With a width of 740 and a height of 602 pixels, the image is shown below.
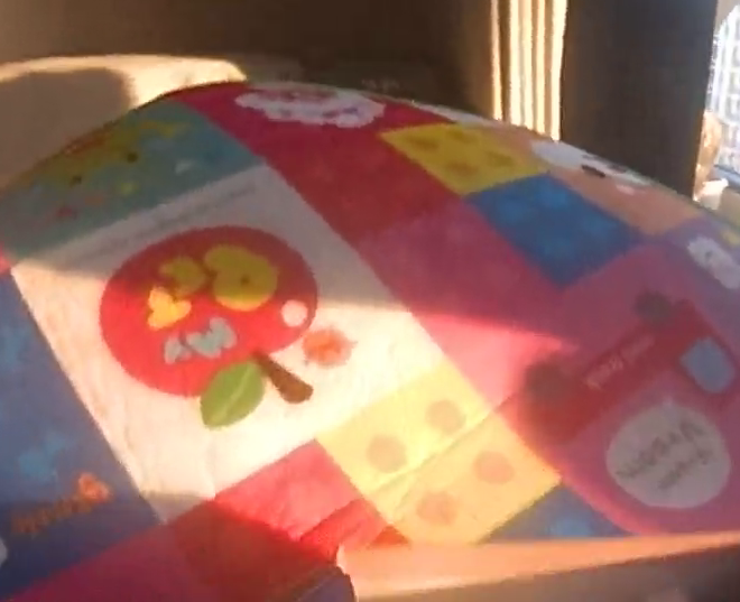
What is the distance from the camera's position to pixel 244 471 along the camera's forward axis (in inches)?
16.50

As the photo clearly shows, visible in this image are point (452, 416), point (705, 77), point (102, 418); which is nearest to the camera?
point (102, 418)

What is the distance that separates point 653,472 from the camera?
45.9 centimetres

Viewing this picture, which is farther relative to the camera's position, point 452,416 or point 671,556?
point 452,416

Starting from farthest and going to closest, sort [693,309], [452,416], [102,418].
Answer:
[693,309], [452,416], [102,418]

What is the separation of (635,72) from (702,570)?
3.166ft

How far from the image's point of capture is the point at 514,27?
3.235 ft

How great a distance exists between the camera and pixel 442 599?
0.306 metres

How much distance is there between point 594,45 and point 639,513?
83.0 cm

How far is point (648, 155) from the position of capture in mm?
1176

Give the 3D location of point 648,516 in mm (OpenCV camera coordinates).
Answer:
(150, 118, 431)

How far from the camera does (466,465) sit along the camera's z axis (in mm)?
447

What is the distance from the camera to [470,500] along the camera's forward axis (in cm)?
43.1

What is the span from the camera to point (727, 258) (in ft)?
1.918

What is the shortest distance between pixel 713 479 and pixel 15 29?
1244 millimetres

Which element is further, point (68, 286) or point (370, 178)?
point (370, 178)

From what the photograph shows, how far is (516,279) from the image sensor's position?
1.747 ft

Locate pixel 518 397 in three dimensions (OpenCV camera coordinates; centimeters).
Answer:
(8.6, 5.6, 48.1)

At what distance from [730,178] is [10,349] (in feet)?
11.293

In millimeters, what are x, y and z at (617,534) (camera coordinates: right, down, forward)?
(129, 124, 420)

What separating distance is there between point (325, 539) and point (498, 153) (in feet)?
1.170

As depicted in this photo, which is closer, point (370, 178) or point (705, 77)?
point (370, 178)

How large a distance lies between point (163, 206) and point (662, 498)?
0.358 m
